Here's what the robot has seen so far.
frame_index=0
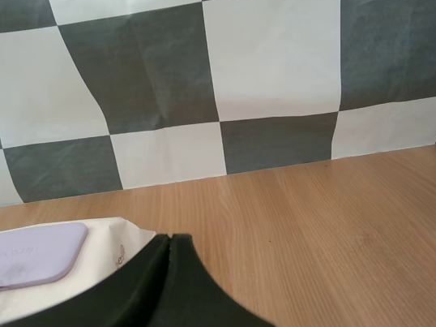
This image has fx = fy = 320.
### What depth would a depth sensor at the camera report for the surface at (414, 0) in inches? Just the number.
14.1

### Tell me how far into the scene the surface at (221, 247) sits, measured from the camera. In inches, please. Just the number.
13.2

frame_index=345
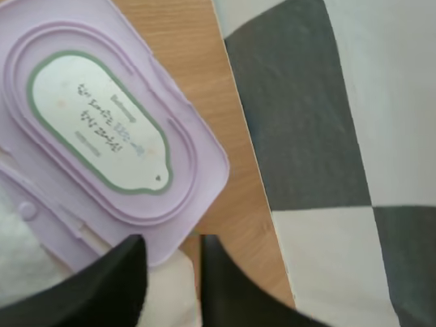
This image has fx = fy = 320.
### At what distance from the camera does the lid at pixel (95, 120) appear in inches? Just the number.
4.8

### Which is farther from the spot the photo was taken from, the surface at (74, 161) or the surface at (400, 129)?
surface at (400, 129)

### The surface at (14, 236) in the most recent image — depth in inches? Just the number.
3.7

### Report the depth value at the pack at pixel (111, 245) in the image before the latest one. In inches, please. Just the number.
10.0

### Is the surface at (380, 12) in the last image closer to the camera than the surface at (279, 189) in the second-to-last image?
Yes

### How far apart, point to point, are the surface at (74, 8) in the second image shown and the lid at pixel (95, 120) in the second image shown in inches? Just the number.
1.7

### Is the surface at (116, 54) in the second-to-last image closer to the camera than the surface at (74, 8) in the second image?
No

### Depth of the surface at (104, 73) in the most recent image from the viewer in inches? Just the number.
4.9

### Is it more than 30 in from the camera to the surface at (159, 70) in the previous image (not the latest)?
No

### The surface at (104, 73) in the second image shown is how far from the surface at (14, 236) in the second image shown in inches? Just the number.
2.7

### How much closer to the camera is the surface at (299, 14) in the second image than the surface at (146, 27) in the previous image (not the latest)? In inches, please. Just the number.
4.7

